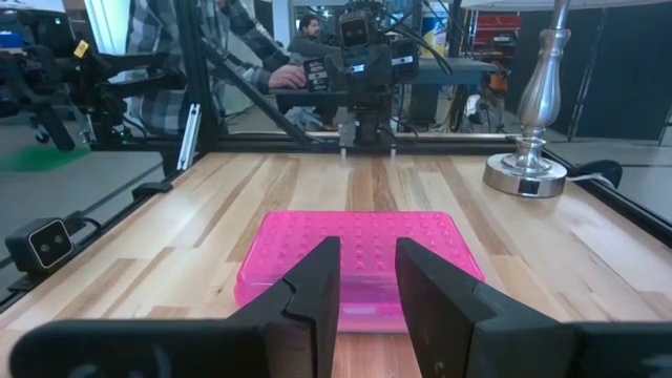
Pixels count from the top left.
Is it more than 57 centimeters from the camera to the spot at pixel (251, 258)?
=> no
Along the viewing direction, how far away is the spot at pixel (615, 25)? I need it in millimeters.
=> 3218 millimeters
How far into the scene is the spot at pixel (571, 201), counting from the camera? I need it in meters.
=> 0.534 meters
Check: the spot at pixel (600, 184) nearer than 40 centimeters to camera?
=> no
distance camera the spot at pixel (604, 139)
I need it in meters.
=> 3.635 meters
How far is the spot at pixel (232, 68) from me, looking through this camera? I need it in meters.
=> 0.706 meters
